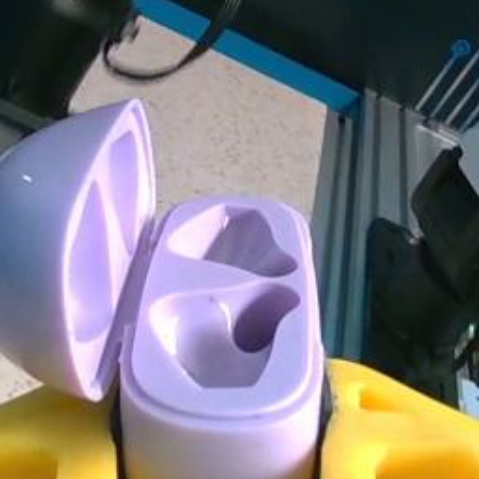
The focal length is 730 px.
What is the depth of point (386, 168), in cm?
69.2
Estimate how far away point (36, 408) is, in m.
0.076
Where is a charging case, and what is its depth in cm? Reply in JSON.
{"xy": [218, 399], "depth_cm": 6.6}
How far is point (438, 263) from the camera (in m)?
0.479
